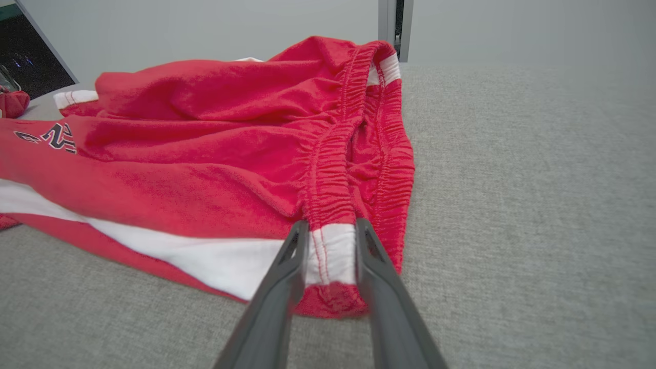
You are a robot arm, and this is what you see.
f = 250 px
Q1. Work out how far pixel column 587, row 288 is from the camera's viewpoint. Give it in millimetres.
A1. 96 mm

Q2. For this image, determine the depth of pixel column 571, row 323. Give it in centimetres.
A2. 8.9 cm

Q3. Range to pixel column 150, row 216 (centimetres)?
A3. 12.3 cm

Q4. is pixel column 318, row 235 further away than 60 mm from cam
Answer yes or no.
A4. yes

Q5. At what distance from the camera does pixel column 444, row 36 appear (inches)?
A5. 19.9 in

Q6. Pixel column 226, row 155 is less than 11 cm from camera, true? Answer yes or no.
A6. no

